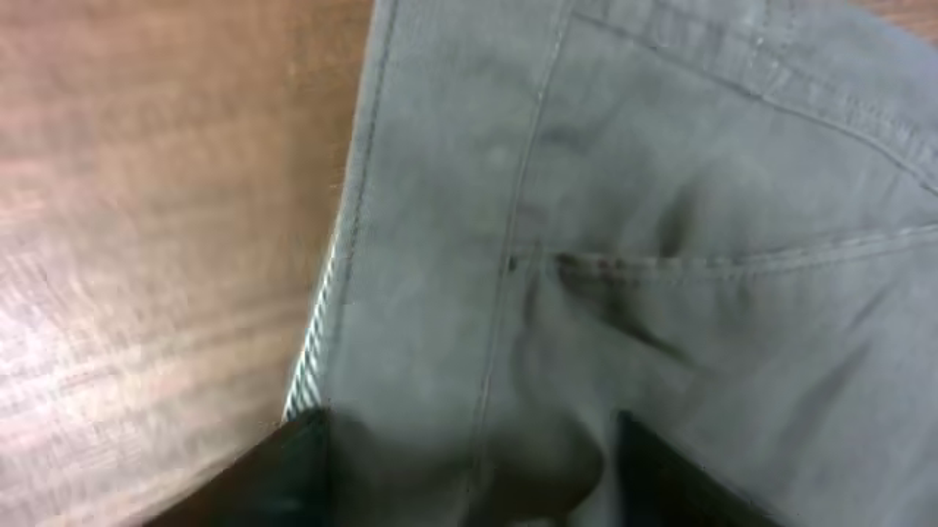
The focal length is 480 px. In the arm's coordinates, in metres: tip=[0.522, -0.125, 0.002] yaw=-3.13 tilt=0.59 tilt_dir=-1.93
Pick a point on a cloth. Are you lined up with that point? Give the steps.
Cloth: pixel (636, 229)
Going straight down, the gripper lands at: (449, 414)
Error right in the picture ≈ 0.053 m
Error up in the picture ≈ 0.046 m
Picture right, in the arm's axes = (cos(yaw), sin(yaw)) = (cos(-3.13), sin(-3.13)) = (-1.000, -0.012)
Picture up, in the arm's axes = (-sin(yaw), cos(yaw)) = (0.012, -1.000)
Move = error right × picture right + error up × picture up = 0.053 × (-1.000, -0.012) + 0.046 × (0.012, -1.000) = (-0.052, -0.047) m
New position = tip + move = (0.522, -0.125) + (-0.052, -0.047) = (0.470, -0.172) m
Length of the move = √((-0.052)² + (-0.047)²) = 0.070 m
Lined up (within 0.02 m)? 0.070 ≥ 0.02, so no
